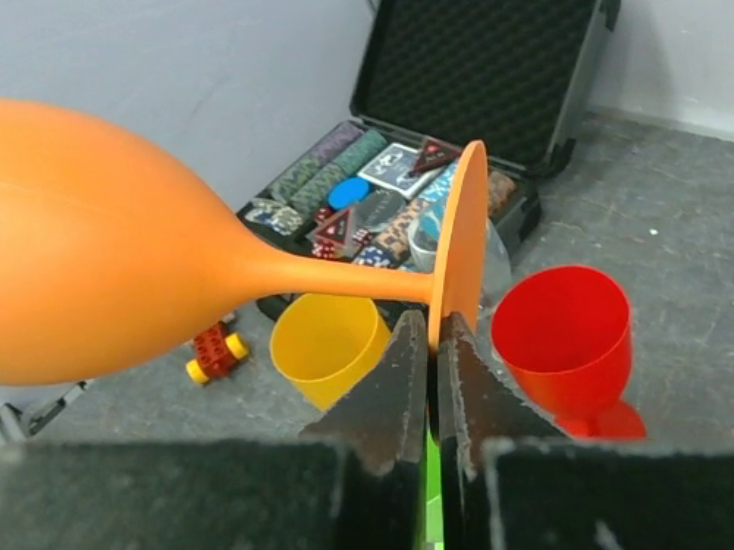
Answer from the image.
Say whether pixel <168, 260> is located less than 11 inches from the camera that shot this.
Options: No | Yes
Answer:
Yes
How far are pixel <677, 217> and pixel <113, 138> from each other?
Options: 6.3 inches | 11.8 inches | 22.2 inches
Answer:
22.2 inches
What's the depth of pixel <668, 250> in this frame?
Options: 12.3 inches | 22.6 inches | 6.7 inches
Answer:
22.6 inches
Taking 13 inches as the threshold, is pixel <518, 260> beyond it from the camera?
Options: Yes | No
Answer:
Yes
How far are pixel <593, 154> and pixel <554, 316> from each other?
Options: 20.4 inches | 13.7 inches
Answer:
13.7 inches
